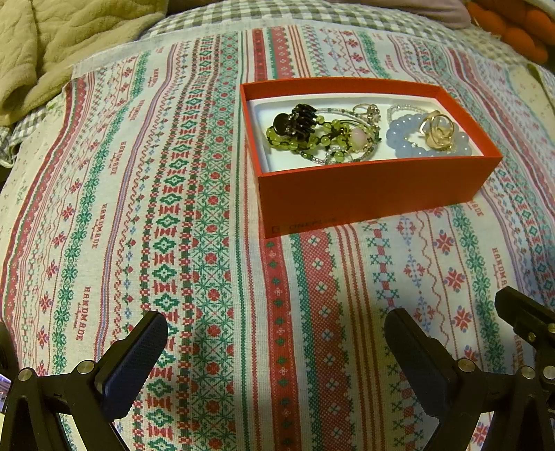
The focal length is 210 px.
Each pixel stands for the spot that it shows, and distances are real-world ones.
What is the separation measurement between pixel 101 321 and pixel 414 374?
0.652ft

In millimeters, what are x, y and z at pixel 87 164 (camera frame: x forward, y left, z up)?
(251, 254, 90)

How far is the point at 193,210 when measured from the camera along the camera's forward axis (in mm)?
176

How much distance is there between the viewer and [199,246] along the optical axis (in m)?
0.164

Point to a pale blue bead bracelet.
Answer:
[413, 138]

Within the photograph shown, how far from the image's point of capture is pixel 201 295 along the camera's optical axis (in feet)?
0.493

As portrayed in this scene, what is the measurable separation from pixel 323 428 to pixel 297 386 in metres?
0.033

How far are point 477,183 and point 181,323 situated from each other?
9.63 inches

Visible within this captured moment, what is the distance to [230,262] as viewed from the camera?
6.31 inches

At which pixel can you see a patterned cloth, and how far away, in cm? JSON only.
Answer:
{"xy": [173, 225], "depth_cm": 17.0}

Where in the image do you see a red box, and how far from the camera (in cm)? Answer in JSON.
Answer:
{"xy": [374, 189], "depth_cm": 14.2}

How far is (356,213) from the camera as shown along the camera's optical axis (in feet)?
0.525

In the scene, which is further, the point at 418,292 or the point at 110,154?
the point at 110,154

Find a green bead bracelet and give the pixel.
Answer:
(311,140)

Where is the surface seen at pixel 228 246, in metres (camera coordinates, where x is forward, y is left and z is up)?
(0.165, 0.033, -0.010)

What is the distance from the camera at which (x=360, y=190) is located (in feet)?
0.464

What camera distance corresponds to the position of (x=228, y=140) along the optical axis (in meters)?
0.209

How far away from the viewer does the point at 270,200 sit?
138mm

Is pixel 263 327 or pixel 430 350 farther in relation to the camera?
pixel 263 327

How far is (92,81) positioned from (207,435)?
0.544m

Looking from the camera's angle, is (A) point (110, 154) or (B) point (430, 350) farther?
(A) point (110, 154)
